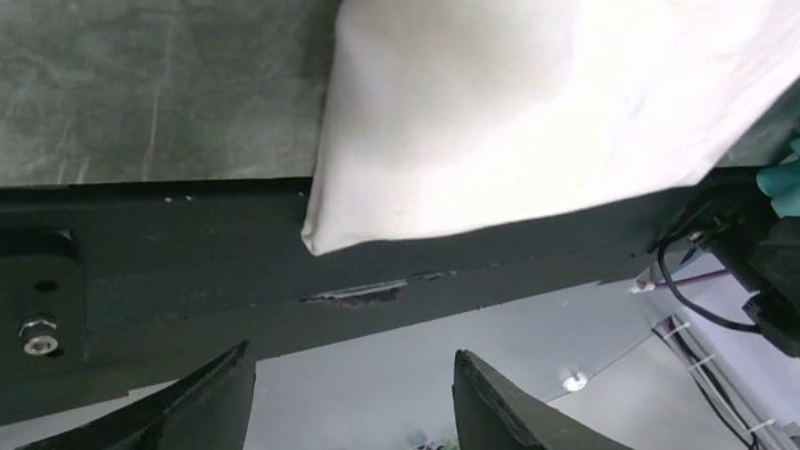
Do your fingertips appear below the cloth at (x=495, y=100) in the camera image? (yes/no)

yes

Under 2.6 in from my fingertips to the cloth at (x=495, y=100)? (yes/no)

no

